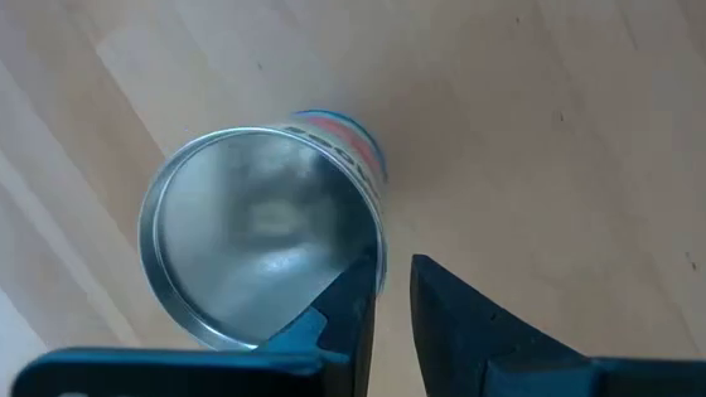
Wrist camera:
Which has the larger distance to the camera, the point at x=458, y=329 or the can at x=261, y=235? The can at x=261, y=235.
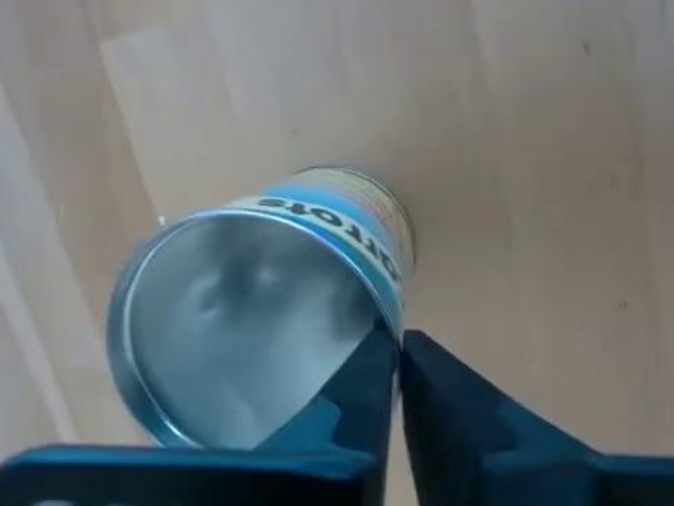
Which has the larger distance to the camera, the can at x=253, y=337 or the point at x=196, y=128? The point at x=196, y=128.
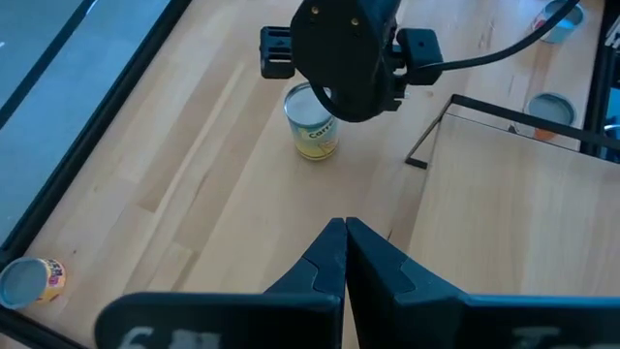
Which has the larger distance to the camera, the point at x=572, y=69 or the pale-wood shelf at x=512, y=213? The point at x=572, y=69.
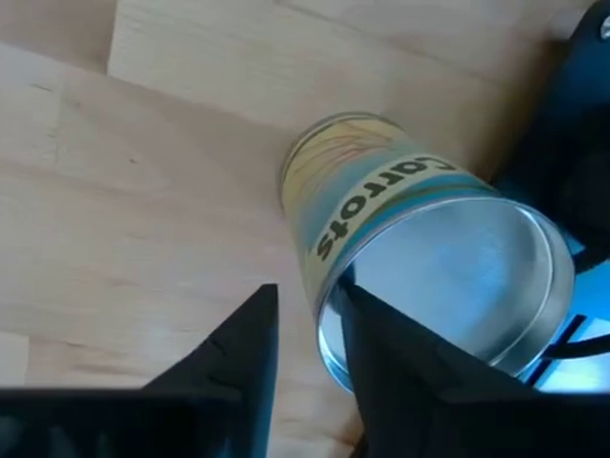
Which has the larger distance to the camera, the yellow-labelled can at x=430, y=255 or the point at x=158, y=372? The point at x=158, y=372.
